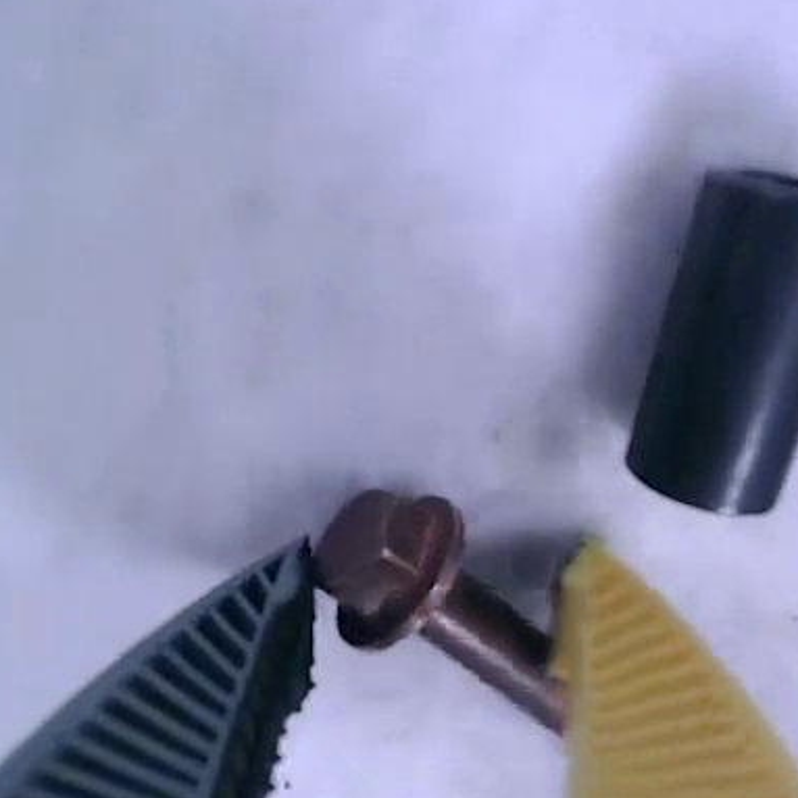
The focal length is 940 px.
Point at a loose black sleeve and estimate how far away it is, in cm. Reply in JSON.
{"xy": [753, 340], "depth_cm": 10.0}
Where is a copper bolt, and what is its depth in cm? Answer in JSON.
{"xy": [421, 599], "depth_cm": 11.0}
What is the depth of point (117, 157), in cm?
10.6
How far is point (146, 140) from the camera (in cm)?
10.5
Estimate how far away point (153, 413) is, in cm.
11.8
